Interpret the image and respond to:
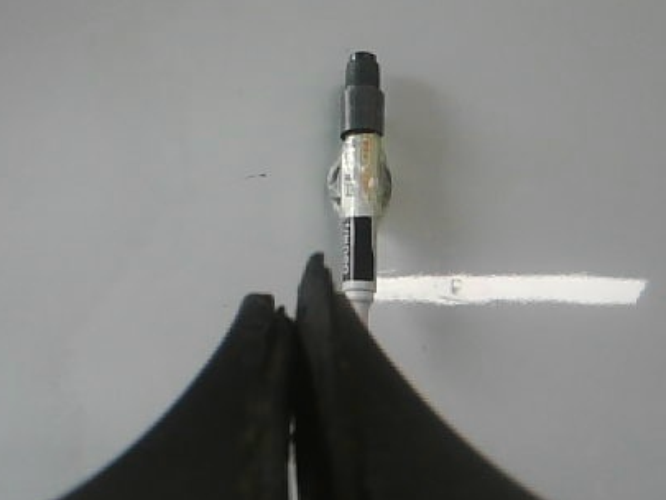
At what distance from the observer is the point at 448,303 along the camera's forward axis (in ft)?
1.241

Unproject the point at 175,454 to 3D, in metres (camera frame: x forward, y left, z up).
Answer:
(0.078, 0.015, -0.019)

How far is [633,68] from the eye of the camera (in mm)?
395

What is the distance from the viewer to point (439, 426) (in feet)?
0.289

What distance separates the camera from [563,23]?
1.304ft

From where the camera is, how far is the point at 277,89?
0.391m

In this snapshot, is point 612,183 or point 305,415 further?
point 612,183

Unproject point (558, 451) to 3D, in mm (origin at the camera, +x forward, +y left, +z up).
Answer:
(371, -98, -87)

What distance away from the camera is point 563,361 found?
37.6 centimetres

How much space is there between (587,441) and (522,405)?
31 millimetres

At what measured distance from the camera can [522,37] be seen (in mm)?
396

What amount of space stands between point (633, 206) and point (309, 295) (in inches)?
11.80

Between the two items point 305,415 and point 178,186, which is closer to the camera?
point 305,415

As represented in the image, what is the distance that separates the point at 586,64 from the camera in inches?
15.55

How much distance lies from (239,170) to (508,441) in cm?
17.3

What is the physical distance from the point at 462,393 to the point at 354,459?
0.990 ft

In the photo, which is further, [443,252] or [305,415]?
[443,252]

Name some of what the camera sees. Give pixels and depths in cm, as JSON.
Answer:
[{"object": "marker", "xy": [362, 180], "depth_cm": 35.9}]
